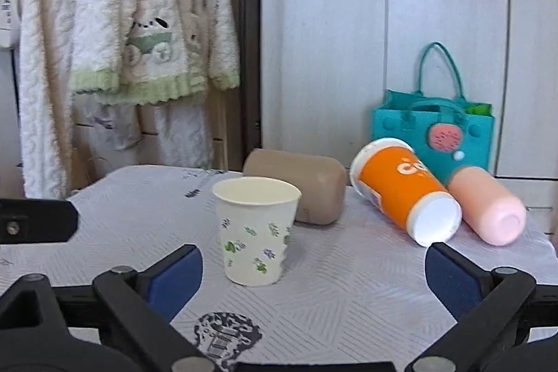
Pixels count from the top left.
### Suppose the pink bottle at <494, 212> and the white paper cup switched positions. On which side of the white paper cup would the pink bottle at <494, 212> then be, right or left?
left

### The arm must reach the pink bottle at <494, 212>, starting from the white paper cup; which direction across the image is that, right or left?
right

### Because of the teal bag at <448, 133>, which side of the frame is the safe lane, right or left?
left

